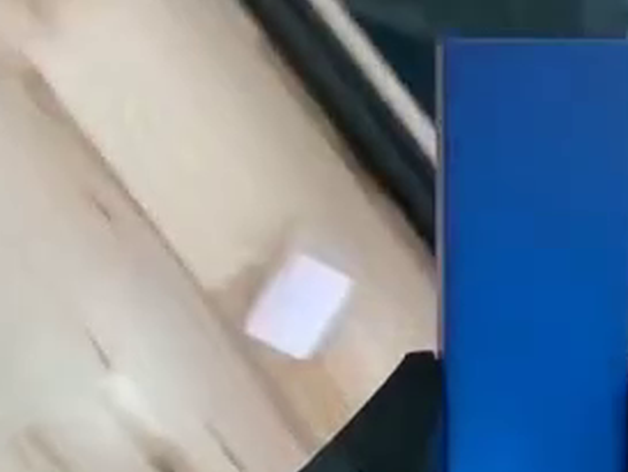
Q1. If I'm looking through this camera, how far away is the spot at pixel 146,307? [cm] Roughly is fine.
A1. Roughly 30 centimeters.

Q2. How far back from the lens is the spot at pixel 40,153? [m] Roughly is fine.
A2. The camera is 0.31 meters from the spot at pixel 40,153.

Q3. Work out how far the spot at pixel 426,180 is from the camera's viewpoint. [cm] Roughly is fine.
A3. That's 34 centimeters.

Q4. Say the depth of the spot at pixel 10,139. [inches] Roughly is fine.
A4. It's 12 inches away.

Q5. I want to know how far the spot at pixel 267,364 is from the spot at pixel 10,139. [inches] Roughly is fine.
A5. Straight line: 5 inches.

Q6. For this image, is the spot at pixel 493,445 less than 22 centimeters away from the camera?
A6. yep

